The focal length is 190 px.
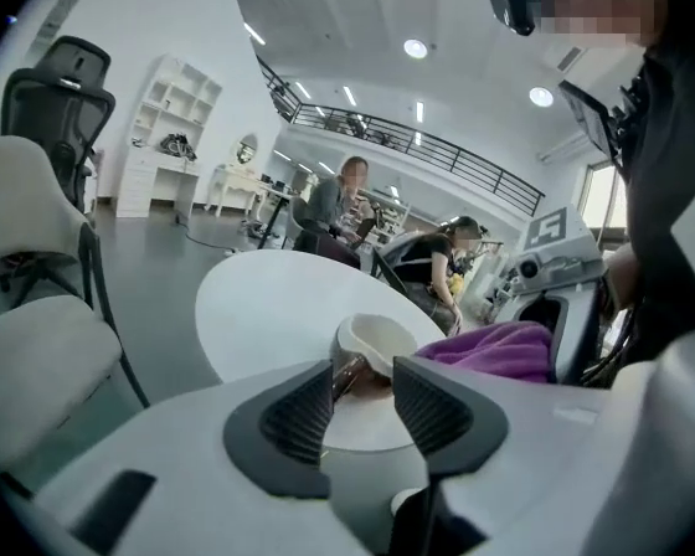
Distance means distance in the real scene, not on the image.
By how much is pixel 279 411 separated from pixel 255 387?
0.047ft

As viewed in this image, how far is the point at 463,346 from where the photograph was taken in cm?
12.4

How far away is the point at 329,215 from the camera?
1.29m

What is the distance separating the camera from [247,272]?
32.8 cm

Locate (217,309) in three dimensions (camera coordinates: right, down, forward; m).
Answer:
(-0.169, 0.042, 0.219)

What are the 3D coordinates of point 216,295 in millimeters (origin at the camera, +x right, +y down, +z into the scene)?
(-185, 27, 238)

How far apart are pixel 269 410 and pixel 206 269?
1.84m

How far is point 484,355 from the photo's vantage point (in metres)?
0.10

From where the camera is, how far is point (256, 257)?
15.36 inches

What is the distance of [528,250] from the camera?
0.452ft

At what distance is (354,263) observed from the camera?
139.0 centimetres

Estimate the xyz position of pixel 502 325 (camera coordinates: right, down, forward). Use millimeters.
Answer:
(109, 35, 107)

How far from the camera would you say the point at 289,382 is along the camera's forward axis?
0.07 meters

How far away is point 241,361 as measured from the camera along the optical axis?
0.582 ft
